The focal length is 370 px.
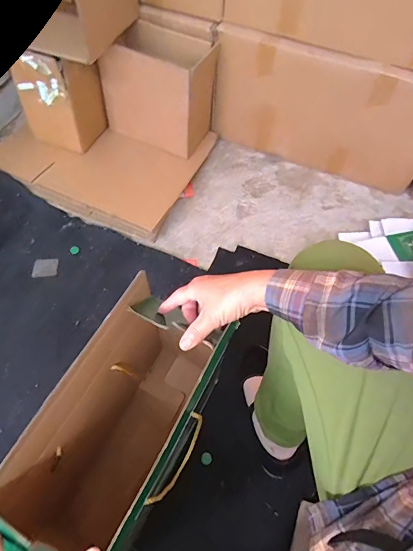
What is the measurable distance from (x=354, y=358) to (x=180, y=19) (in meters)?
0.904

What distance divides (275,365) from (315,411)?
0.111m

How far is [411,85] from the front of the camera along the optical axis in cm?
79.3

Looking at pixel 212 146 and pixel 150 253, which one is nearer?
pixel 150 253

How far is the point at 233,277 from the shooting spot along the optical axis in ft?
1.412

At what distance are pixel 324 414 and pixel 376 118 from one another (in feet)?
2.592

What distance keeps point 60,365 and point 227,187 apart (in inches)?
24.84

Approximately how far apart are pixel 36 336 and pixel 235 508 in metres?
0.539

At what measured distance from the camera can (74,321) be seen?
84.8 cm

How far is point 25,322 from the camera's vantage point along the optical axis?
836 mm

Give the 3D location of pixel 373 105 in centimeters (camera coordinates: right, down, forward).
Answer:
(40.1, -40.8, 88.8)

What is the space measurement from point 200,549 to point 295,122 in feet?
3.297

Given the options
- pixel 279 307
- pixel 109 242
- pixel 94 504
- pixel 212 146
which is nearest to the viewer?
pixel 279 307

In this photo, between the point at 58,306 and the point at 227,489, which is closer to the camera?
the point at 227,489

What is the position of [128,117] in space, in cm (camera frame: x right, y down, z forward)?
(-21.5, -43.2, 101.4)

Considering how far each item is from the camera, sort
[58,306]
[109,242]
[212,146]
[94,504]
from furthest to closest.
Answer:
[212,146]
[109,242]
[58,306]
[94,504]

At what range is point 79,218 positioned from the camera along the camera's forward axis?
3.195ft

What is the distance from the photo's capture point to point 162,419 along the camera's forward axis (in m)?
0.729

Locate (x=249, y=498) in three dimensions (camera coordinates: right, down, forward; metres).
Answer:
(0.079, 0.409, 0.680)

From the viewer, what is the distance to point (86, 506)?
0.634m

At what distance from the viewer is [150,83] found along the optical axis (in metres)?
0.906

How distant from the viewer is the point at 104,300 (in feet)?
2.873

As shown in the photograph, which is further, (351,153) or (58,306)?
(351,153)
